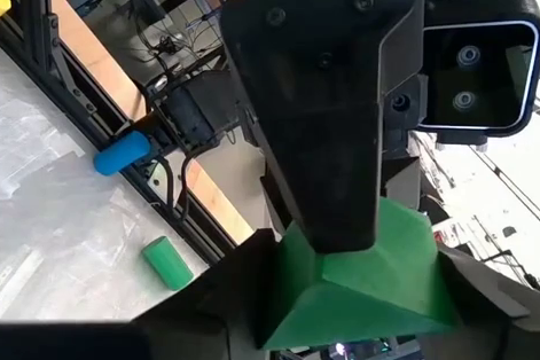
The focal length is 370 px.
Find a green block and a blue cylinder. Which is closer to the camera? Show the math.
Green block: pixel (368, 294), depth ≈ 7.3 cm
Blue cylinder: pixel (128, 149), depth ≈ 42.8 cm
Depths: 7.3 < 42.8
Closer: green block
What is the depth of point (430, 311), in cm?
7.5
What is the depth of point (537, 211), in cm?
330.5
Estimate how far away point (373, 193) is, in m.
0.08
